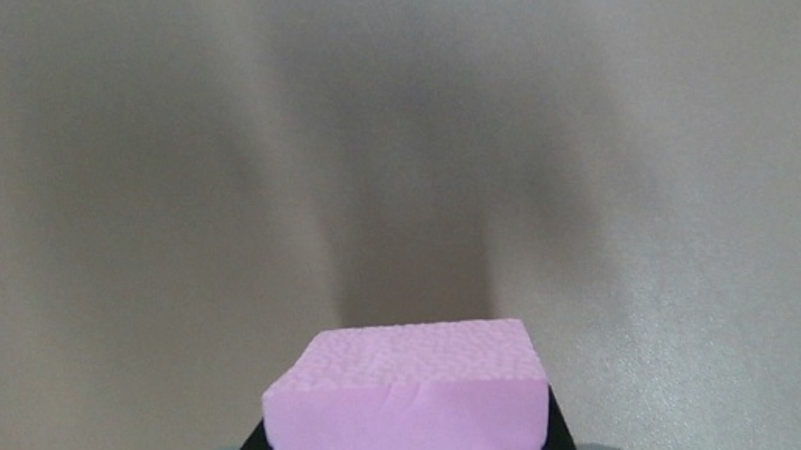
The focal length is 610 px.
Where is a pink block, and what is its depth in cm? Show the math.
Location: (404, 427)
Edges: (268, 439), (544, 439)
Size in pixels = 544 - 268 = 276 px
True size: about 5.7 cm
Depth = focal length * true size / size in pixels = 610 * 5.7 / 276 = 12.6 cm
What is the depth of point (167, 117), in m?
0.27
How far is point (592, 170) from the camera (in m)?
0.24
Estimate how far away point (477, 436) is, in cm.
11.9
